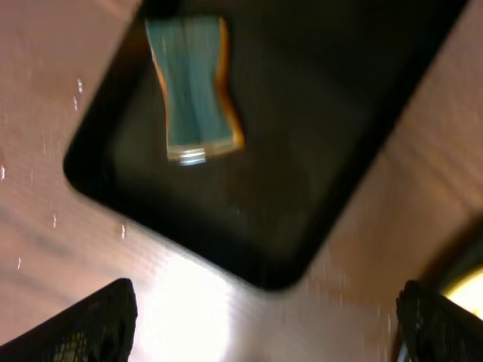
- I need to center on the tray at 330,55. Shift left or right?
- Relative to my fingers, the tray at 330,55 is on my right.
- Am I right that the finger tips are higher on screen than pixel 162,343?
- Yes.
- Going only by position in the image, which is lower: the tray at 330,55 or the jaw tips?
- The jaw tips are lower in the image.
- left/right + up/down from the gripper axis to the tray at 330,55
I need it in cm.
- The alignment correction needed for the tray at 330,55 in the gripper's frame is 4.9 centimeters to the right and 4.9 centimeters up.
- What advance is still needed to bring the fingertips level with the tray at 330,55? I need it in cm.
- Measured along the approach axis, the fingertips are short of the tray at 330,55 by 19.9 centimeters.
